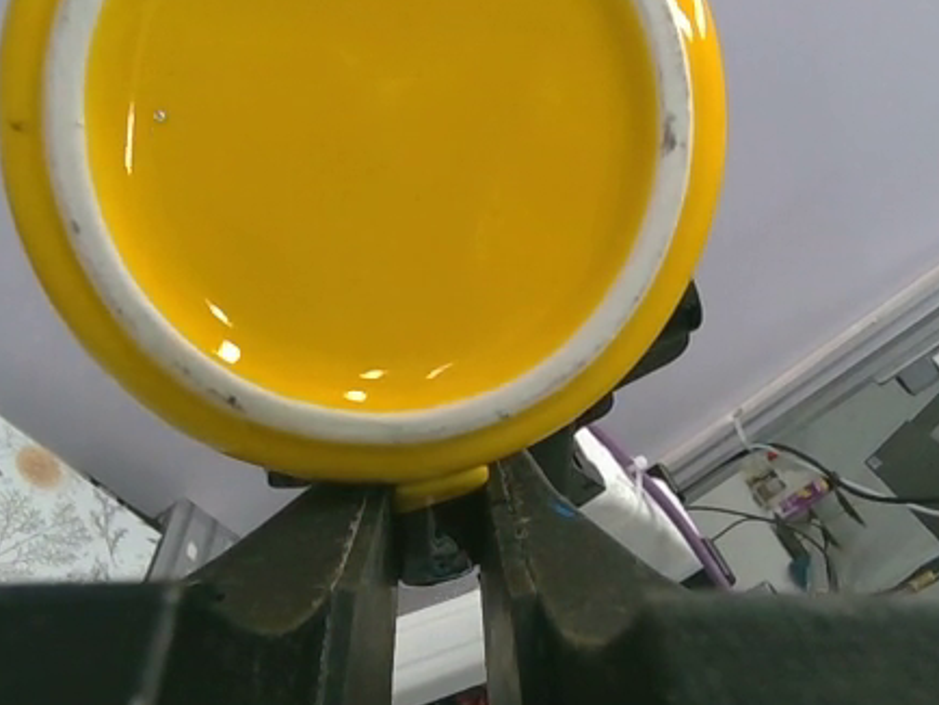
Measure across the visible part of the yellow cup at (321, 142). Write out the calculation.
Real size ~ 8.3 cm
Edge pixels: (3, 142), (721, 142)
Size in the image = 721 - 3 = 718 px
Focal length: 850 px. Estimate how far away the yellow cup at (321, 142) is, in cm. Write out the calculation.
Distance from the camera = focal length * real size / size in the image = 850 * 8.3 / 718 = 9.8 cm
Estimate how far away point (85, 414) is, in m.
0.76
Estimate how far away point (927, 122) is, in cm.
69.3
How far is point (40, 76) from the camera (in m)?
0.09
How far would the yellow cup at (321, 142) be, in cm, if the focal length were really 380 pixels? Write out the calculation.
Distance from the camera = focal length * real size / size in the image = 380 * 8.3 / 718 = 4.4 cm
